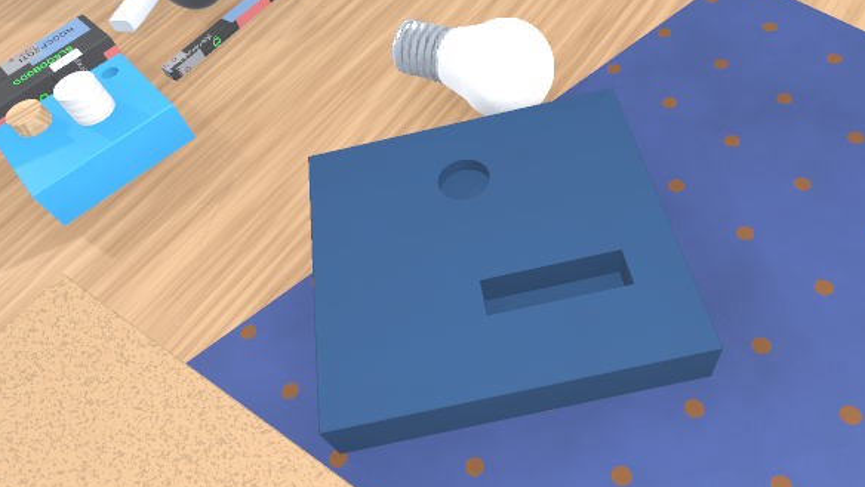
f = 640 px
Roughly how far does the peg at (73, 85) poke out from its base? Roughly 1.6 cm.
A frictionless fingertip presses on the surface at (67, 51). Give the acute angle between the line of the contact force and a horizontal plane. Roughly 89°.
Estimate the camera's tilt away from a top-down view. Roughly 37°.
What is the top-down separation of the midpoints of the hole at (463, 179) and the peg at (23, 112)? Roughly 22.9 cm.
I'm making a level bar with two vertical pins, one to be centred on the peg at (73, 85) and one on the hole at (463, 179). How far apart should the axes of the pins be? Roughly 20.0 cm.
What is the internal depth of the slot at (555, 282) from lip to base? Roughly 1.5 cm.
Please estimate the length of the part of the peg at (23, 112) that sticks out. Roughly 0.8 cm.
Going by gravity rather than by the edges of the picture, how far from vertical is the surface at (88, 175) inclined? Roughly 0°.
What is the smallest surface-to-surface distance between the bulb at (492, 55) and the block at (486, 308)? Roughly 0.5 cm.
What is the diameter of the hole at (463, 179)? Roughly 2.2 cm.
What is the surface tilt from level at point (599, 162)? Roughly 0°.
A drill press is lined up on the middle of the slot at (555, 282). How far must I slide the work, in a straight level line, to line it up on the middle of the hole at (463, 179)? Roughly 6.3 cm.
